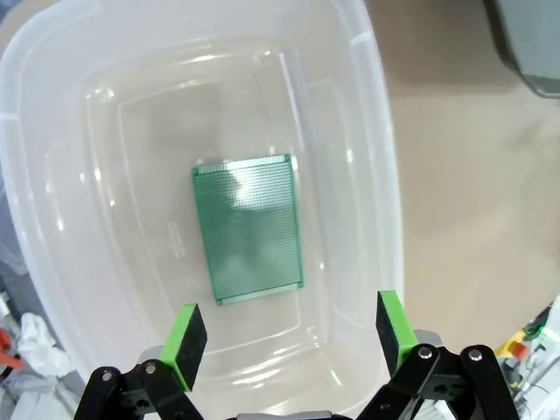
At its longest, the PCB at (249,229) measures roughly 0.120 metres.
The range from the camera to the PCB at (249,229) is 0.266 metres.
A gripper closing on the PCB at (249,229) needs an opening of about 0.082 metres.
The camera is separated from the box at (52,290) by 0.147 metres.
